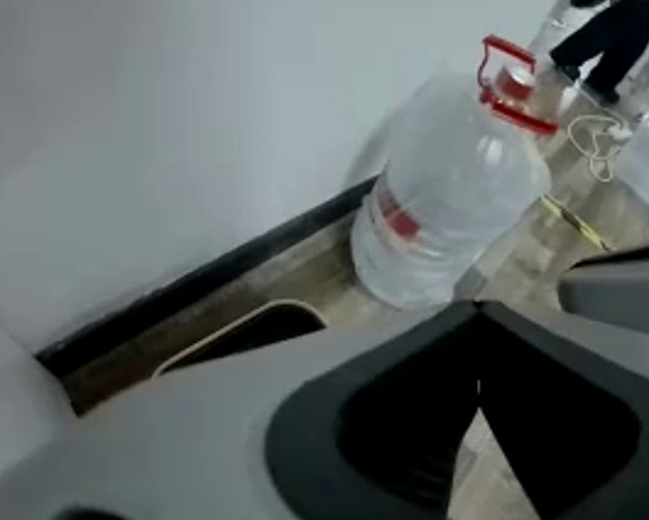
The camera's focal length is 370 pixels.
1. Would you say pixel (312,23) is behind pixel (596,342), depth-wise, from the camera's view? (Y/N)
Y.
2. Let me know the depth of pixel (601,337).
78 mm.
3. depth of pixel (410,293)
739 mm.
4. camera to pixel (233,221) distance pls
616 mm.
5. How far back from the lens is pixel (630,221)?
1083 mm.
6. I want to know how far pixel (319,374) is from the camera.
88 mm.
7. Pixel (312,23) to pixel (319,374), how far?
393 mm.
8. How far off is pixel (410,293) from pixel (630,221)?
1023 mm.
